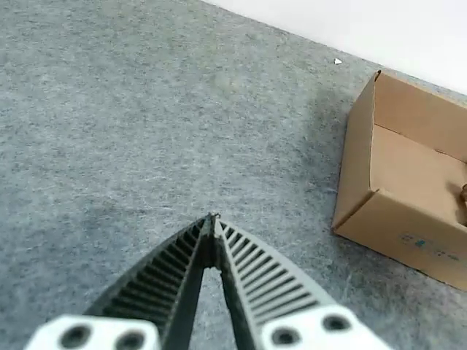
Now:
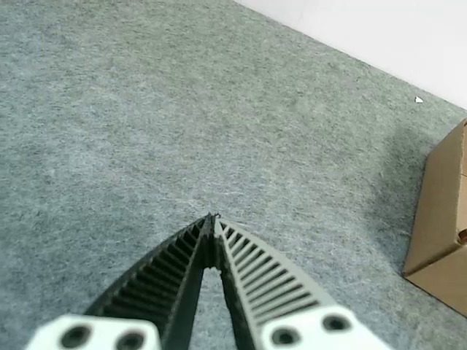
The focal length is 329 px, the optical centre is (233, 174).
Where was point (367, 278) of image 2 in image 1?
[297, 239]
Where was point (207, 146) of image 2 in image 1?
[123, 134]
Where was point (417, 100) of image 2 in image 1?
[336, 61]
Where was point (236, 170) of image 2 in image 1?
[157, 155]
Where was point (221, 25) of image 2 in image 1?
[130, 6]
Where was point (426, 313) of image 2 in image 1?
[355, 262]
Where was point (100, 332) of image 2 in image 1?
on the gripper
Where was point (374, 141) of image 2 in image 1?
[297, 107]
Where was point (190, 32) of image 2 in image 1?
[94, 16]
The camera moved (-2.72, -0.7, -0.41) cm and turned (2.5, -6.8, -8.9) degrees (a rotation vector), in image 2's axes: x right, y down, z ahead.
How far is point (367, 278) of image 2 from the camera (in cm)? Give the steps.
Match in image 1: (297, 239)
Lens distortion: small
With the camera's turn undone = (297, 239) rotated by (-2.5, 6.8, 8.9) degrees = (327, 269)
Shift in x = 327 − 367 = -40 px
Pixels from centre = 327 − 233 = 94 px
Depth = (focal length × move right − pixels from centre × move ahead) / shift = (329 × (-2.72) − 94 × (-0.41)) / (-40) = (-894.88 − (-38.54)) / (-40) = -856.34 / (-40) = 21.4 cm
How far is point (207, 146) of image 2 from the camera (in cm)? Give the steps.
Match in image 1: (123, 134)
Lens distortion: small
With the camera's turn undone = (123, 134) rotated by (-2.5, 6.8, 8.9) degrees = (171, 136)
Shift in x = 171 − 207 = -36 px
Pixels from centre = 171 − 233 = -62 px
Depth = (focal length × move right − pixels from centre × move ahead) / shift = (329 × (-2.72) − (-62) × (-0.41)) / (-36) = (-894.88 − 25.42) / (-36) = -920.3 / (-36) = 25.6 cm
